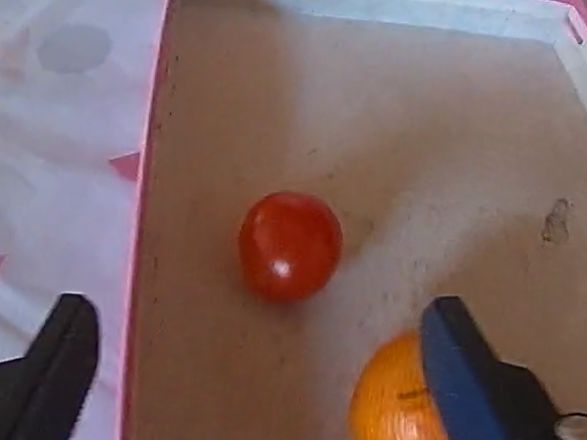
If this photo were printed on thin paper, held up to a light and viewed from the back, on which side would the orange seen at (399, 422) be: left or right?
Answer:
Left.
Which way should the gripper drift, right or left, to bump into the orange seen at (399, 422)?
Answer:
Right.
